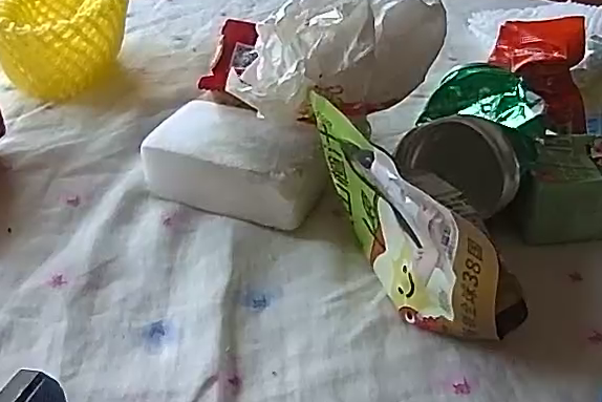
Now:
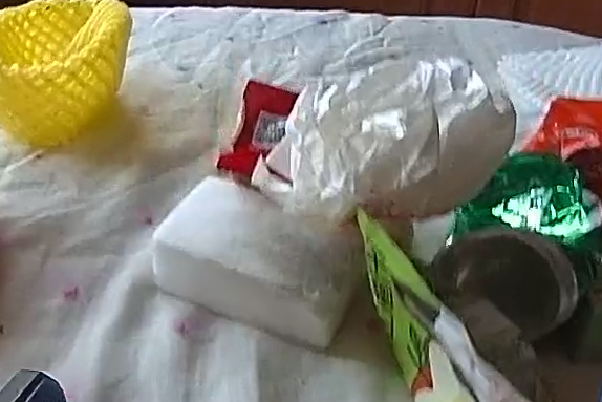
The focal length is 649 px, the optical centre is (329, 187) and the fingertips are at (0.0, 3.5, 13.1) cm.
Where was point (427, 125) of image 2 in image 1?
[363, 15]
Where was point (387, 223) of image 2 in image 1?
[340, 107]
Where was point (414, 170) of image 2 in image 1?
[354, 53]
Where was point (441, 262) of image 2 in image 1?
[397, 152]
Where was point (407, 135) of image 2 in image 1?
[346, 23]
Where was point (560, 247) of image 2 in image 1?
[501, 131]
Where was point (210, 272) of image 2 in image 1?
[190, 166]
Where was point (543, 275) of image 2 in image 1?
[486, 155]
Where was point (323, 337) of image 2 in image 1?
[291, 219]
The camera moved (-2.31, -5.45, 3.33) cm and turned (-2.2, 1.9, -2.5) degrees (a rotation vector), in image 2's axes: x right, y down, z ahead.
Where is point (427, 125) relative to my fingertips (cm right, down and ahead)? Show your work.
Match in image 1: (363, 15)
Lens distortion: small
Without the rotation = (363, 15) rotated by (2.2, -1.9, 2.5) degrees = (350, -10)
Parallax in y = -10 - 125 = -135 px
Pixels from centre = -10 - 187 = -197 px
Depth = (focal length * move down - pixels from centre * move ahead) / parallax = (649 * (-5.45) - (-197) * 3.33) / (-135) = (-3537.05 - (-656.01)) / (-135) = -2881.04 / (-135) = 21.3 cm
Right of the camera = (x - centre x) * depth / focal length = (427 - 329) * 21.3 / 649 = 3.2 cm
Down from the camera = (y - centre y) * depth / focal length = (125 - 187) * 21.3 / 649 = -2.0 cm
Offset = (right, down, depth) - fingertips = (3.2, -2.0, 21.3) - (0.0, 3.5, 13.1) = (3.2, -5.5, 8.2) cm
Between the fingers? no
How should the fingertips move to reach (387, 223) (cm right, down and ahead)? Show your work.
Match in image 1: (340, 107)
Lens distortion: small
Without the rotation = (340, 107) rotated by (2.2, -1.9, 2.5) degrees = (323, 82)
Parallax in y = 82 - 223 = -141 px
Pixels from centre = 82 - 187 = -105 px
Depth = (focal length * move down - pixels from centre * move ahead) / parallax = (649 * (-5.45) - (-105) * 3.33) / (-141) = (-3537.05 - (-349.65)) / (-141) = -3187.4 / (-141) = 22.6 cm
Right of the camera = (x - centre x) * depth / focal length = (387 - 329) * 22.6 / 649 = 2.0 cm
Down from the camera = (y - centre y) * depth / focal length = (223 - 187) * 22.6 / 649 = 1.3 cm
Offset = (right, down, depth) - fingertips = (2.0, 1.3, 22.6) - (0.0, 3.5, 13.1) = (2.0, -2.2, 9.5) cm
Between the fingers? no
